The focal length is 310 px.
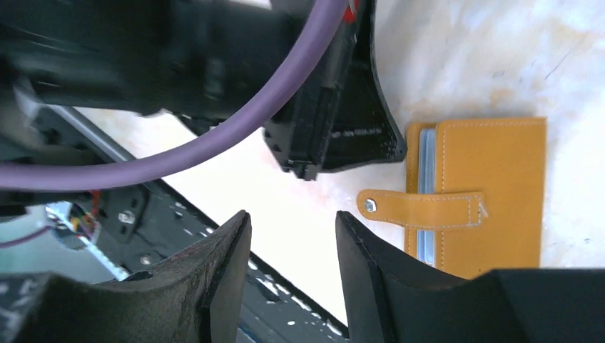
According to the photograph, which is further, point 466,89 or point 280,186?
point 280,186

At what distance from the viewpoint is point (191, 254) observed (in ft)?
0.297

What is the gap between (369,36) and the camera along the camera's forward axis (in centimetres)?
15.0

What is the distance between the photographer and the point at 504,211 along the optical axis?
0.598 feet

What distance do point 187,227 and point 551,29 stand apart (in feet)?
1.077

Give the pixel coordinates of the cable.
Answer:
(249, 114)

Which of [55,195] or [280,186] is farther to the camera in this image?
[55,195]

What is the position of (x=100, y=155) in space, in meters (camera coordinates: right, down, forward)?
(-0.227, -0.020, 0.343)

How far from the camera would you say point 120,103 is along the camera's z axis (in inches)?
4.88

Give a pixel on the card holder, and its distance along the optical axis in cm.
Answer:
[492, 192], 18.0 cm

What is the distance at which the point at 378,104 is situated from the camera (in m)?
0.186

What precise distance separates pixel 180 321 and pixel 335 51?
119 millimetres

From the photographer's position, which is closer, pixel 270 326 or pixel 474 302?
pixel 474 302

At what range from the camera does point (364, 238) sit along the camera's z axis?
0.341 ft

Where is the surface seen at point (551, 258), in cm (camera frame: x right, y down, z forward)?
(16.2, 5.5, 19.9)

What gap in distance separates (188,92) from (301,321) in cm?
22.0

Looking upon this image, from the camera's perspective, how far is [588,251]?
0.629ft

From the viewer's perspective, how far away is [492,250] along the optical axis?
0.599 feet

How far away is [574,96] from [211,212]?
291 mm
